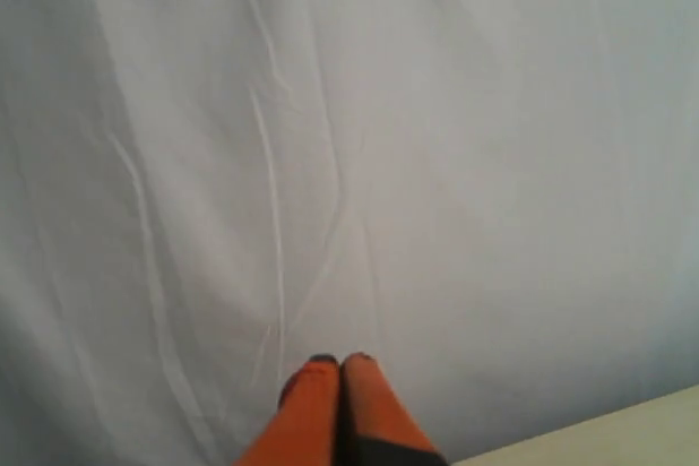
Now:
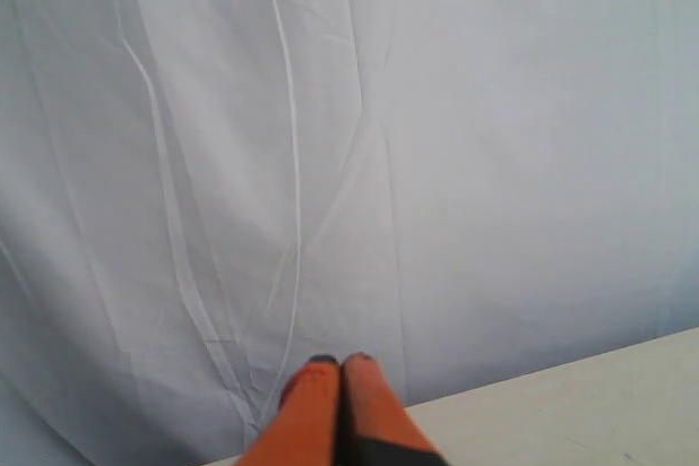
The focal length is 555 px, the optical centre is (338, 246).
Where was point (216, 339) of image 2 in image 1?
[200, 417]
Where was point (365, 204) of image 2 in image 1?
[347, 278]
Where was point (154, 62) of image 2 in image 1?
[142, 152]
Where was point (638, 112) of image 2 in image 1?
[602, 186]
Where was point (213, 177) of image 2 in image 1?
[198, 256]
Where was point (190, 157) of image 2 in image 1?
[176, 238]
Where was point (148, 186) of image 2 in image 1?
[135, 266]
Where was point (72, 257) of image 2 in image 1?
[58, 338]
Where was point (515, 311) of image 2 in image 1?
[497, 379]
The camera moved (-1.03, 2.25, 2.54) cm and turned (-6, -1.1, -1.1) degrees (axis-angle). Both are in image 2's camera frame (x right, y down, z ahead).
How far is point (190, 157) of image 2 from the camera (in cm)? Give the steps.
In image 1: (176, 238)
Lens distortion: small
With the camera's turn undone = (176, 238) rotated by (6, 1.1, 1.1) degrees = (187, 177)
Parallax in y = 177 - 157 = 20 px
Pixels from centre = 177 - 246 = -69 px
Depth = (focal length * move down - pixels from centre * move ahead) / parallax = (555 * 2.25 - (-69) * 2.54) / 20 = (1248.75 - (-175.26)) / 20 = 1424.01 / 20 = 71.2 cm
